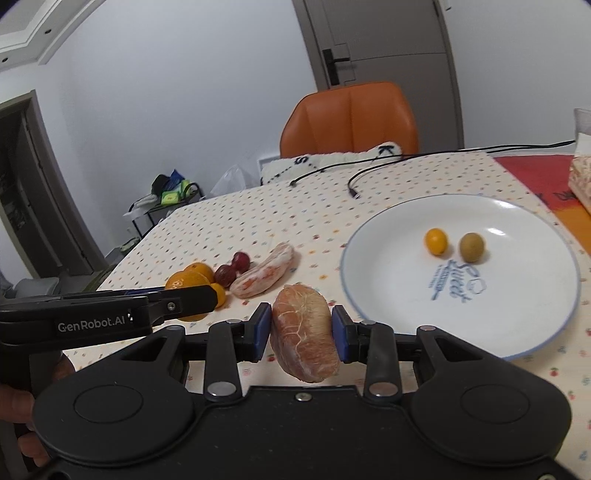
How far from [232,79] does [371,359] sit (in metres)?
1.863

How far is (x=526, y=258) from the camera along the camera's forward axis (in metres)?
0.192

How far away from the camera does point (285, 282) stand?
0.285 meters

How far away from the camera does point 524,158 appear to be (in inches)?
15.63

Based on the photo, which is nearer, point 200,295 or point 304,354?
point 304,354

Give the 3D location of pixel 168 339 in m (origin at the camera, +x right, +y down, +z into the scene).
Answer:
(-0.044, 0.031, 0.079)

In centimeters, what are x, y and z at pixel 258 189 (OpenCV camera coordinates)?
(-9.6, -11.6, 57.4)

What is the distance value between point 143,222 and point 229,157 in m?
0.948

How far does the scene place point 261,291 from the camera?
0.912 ft

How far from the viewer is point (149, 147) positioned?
1.803 metres

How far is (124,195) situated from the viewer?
2.067 meters

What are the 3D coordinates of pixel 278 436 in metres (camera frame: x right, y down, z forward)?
(-0.005, 0.037, 0.043)

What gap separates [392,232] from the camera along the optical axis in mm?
269

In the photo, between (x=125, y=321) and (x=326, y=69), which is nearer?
(x=125, y=321)

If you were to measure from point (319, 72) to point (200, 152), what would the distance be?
0.988 m

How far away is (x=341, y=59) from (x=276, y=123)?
58.8 centimetres

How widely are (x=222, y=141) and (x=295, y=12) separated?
100.5 cm

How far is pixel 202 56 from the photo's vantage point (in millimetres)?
1416

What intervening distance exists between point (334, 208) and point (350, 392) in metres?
0.358

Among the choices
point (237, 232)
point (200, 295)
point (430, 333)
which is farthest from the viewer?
point (237, 232)

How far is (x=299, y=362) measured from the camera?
0.111 meters

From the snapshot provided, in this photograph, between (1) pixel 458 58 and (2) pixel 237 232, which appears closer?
(2) pixel 237 232

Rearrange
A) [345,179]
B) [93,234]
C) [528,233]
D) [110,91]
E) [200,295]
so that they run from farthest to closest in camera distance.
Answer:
[93,234] > [110,91] > [345,179] > [528,233] > [200,295]
